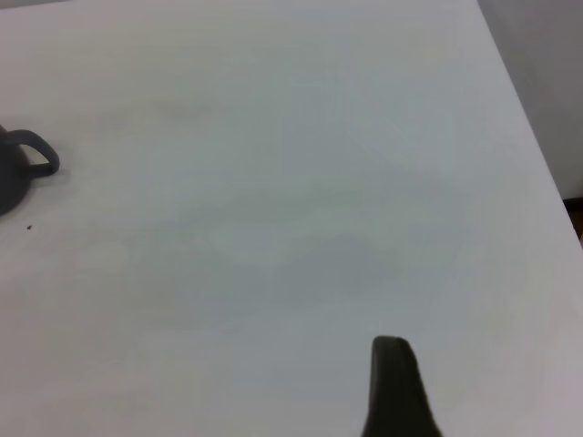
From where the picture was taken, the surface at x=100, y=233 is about 53.6 centimetres away.
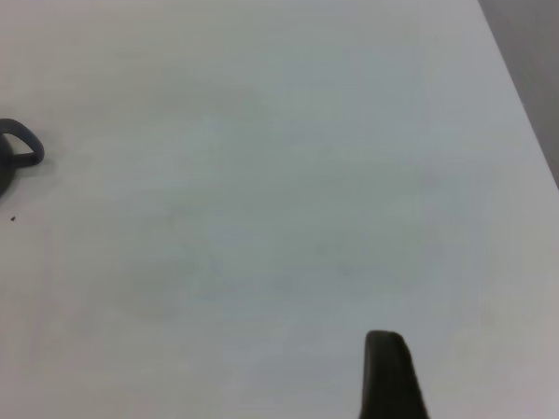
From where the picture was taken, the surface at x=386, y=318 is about 48.7 centimetres away.
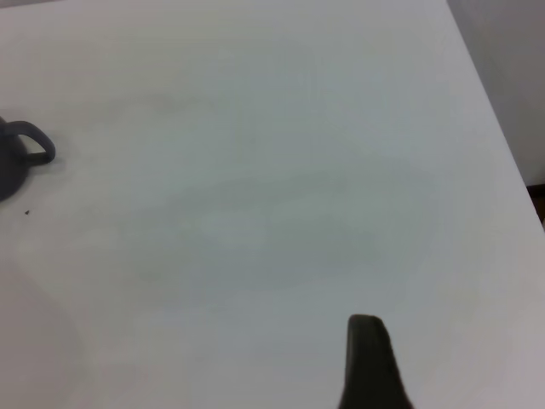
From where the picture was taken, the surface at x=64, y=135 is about 58.8 centimetres away.
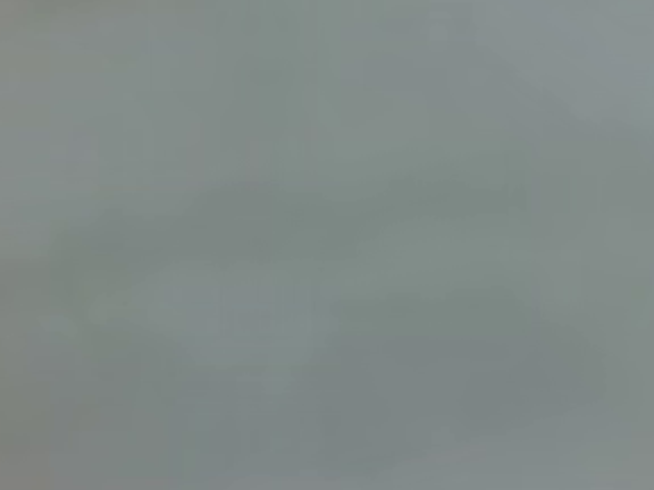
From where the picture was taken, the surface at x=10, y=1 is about 60.6 centimetres away.
